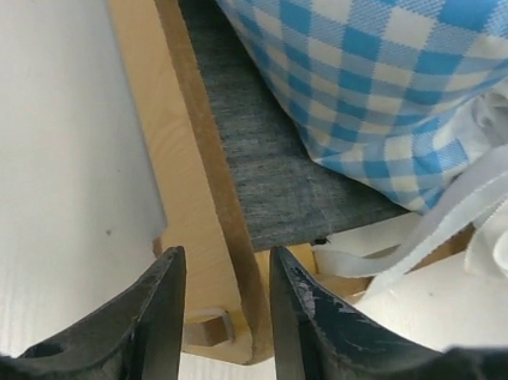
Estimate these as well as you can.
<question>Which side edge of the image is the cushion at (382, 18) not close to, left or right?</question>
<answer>left</answer>
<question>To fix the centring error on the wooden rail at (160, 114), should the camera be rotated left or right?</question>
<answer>left</answer>
